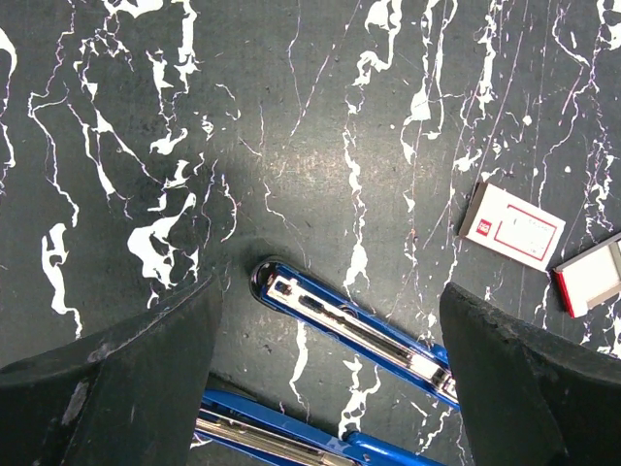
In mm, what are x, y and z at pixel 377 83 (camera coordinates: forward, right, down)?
(262, 43, -94)

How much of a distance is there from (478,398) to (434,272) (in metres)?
0.18

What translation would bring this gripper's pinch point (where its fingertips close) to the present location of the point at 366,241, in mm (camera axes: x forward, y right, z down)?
(124, 31, -14)

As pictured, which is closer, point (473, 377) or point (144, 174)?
point (473, 377)

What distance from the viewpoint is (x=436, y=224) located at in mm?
280

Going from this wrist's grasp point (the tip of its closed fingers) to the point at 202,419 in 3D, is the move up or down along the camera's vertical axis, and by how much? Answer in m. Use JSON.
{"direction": "down", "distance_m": 0.087}

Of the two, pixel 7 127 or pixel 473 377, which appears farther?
pixel 7 127

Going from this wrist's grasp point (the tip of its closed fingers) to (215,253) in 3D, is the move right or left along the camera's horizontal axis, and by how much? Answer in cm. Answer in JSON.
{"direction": "left", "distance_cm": 6.3}

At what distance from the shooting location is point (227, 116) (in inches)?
9.86

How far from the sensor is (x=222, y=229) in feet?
0.85

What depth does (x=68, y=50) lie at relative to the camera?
0.23 metres

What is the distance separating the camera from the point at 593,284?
30.3 centimetres

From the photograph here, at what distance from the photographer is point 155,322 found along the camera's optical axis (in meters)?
0.10

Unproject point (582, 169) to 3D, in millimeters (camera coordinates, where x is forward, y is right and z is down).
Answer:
(293, 198, -46)

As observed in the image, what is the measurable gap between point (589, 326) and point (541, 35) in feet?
0.72

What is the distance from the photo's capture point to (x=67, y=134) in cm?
23.8

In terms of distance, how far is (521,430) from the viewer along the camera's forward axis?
82 mm

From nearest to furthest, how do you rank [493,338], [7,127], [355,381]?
[493,338] < [7,127] < [355,381]

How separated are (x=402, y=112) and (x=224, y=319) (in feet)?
0.57

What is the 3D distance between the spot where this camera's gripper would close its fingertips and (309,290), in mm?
96

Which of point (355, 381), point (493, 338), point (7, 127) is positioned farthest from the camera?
point (355, 381)

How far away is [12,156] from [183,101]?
96mm

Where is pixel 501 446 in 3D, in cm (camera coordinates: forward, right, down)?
(9.1, 4.3, 4.8)

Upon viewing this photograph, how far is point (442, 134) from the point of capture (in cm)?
27.3

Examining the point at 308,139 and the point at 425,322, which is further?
the point at 425,322

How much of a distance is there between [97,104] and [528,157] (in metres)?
0.28

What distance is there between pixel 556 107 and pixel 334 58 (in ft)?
0.53
